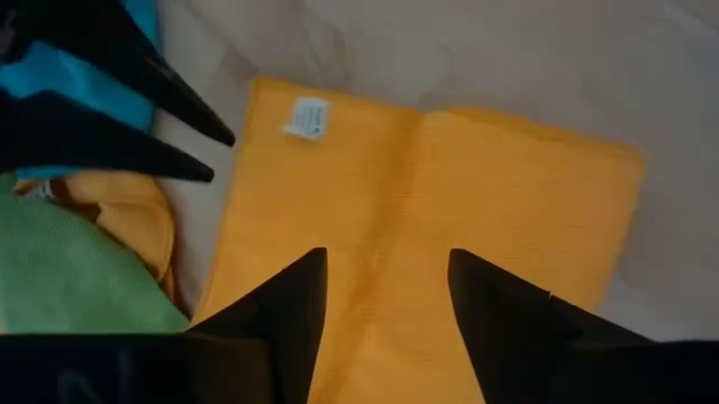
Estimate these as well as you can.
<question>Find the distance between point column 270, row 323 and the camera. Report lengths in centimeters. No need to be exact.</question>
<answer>6 cm</answer>
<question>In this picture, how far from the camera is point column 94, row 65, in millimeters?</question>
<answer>124 mm</answer>
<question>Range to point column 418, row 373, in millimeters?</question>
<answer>183 mm</answer>
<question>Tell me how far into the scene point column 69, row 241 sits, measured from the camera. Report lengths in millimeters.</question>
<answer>226 mm</answer>
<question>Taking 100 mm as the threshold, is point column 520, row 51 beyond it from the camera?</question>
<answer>yes</answer>
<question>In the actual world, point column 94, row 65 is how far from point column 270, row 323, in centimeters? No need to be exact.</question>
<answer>12 cm</answer>
